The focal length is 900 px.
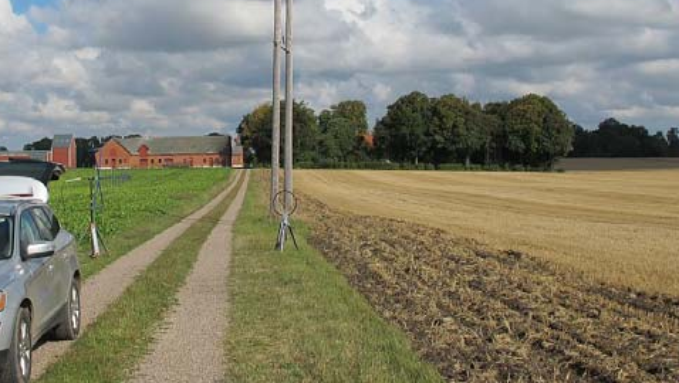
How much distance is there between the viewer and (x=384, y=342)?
1001cm

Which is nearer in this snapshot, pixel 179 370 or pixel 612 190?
pixel 179 370

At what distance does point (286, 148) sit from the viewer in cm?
2593

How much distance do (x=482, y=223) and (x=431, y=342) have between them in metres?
23.3

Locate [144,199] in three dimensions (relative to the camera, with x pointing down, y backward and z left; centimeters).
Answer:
(39, -4337, 948)

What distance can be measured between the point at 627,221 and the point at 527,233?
7616 millimetres

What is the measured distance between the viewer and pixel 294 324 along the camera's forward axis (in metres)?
11.4

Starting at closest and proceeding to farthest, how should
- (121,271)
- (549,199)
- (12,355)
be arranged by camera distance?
(12,355)
(121,271)
(549,199)

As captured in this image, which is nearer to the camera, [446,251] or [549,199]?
[446,251]

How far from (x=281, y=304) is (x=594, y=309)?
14.0ft

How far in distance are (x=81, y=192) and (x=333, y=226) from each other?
33.0m

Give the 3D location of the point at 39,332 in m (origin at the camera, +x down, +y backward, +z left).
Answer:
(1.41, -8.86, 2.99)

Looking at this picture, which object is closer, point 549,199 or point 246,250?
point 246,250

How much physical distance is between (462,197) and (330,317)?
142 ft

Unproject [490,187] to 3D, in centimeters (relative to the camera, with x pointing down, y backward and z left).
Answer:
(-30, -6905, -1121)

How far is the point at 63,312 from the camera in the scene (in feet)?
33.4

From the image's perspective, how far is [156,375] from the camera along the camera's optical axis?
8.65 meters

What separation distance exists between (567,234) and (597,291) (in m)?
13.1

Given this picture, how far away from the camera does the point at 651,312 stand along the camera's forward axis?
1300cm

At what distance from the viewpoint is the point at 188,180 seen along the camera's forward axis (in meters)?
76.9

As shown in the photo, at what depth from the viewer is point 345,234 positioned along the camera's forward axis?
2583cm

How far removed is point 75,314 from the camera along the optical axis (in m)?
10.9

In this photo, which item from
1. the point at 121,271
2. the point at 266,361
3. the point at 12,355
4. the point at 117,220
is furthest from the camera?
the point at 117,220
